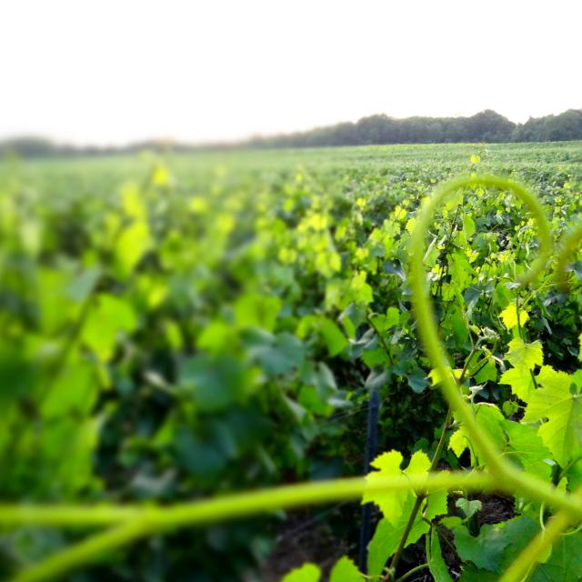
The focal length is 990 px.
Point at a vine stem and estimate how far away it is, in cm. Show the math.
Pixel: (419, 499)
Edge pixels: (388, 577), (452, 410)
Apparent span = sqrt((452 - 388)^2 + (577 - 410)^2) = 179 px
True span ≈ 17.2 cm
Distance = focal length * true span / apparent span = 990 * 17.2 / 179 = 95.1 cm
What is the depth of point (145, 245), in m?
0.550
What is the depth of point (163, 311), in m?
0.556
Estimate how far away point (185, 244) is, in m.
0.560
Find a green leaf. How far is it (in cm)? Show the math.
Pixel: (556, 414)
Edge pixels: (546, 366), (566, 464)
Apparent span = sqrt((566 - 546)^2 + (464 - 366)^2) = 100 px
True span ≈ 10.2 cm
Distance = focal length * true span / apparent span = 990 * 10.2 / 100 = 101.0 cm
